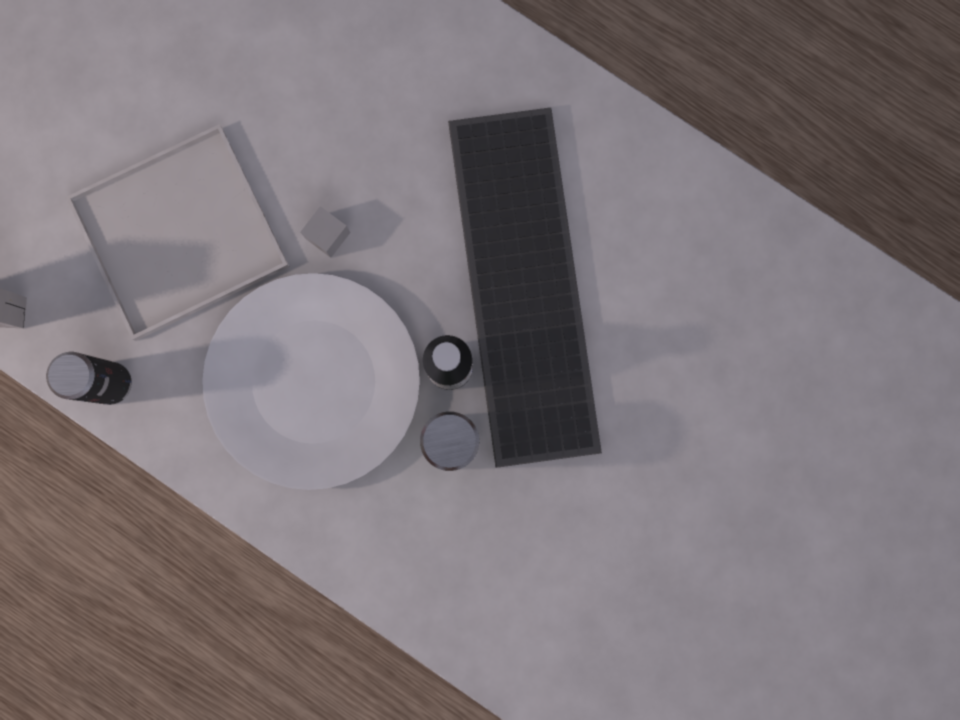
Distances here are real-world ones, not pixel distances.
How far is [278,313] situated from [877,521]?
77.3 centimetres

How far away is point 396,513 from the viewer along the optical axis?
1.262 meters

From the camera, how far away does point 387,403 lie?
1264mm

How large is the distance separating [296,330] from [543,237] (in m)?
0.324

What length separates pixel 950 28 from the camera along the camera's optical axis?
2053 mm

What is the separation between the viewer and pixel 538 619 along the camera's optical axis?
1251 millimetres

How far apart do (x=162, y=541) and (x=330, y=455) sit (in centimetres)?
84.6

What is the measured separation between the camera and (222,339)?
1260 millimetres

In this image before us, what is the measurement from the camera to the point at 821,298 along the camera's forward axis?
128.7 centimetres

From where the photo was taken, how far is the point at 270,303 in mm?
1269

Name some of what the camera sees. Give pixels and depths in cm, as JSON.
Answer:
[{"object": "plate", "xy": [311, 381], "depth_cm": 127.2}, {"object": "block", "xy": [325, 232], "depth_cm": 125.2}]

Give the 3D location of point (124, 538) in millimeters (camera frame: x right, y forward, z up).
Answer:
(-670, 1959, -337)

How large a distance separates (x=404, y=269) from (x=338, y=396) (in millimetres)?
177

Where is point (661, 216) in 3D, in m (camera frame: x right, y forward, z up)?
(0.226, 1.296, 0.179)

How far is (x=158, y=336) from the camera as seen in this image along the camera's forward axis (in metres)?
1.281
